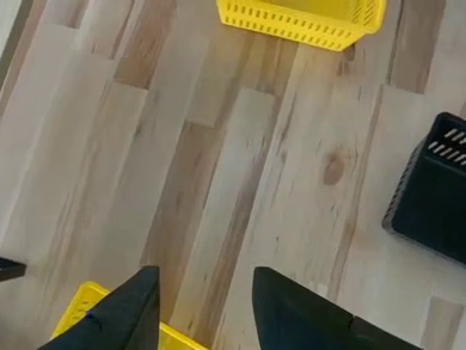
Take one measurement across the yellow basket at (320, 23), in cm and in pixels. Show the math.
Physical size ≈ 13.9 cm
Edge pixels: (231, 25), (380, 25)
Size in the image = 380 − 231 = 149 px
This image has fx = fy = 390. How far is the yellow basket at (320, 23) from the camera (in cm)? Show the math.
Distance = focal length × physical size / size in the image = 390 × 13.9 / 149 = 36.4 cm
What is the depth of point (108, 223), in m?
0.379
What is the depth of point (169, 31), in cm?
39.9
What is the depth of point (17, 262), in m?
0.376
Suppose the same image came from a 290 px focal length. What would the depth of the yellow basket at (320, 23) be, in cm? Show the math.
Distance = focal length × physical size / size in the image = 290 × 13.9 / 149 = 27.1 cm
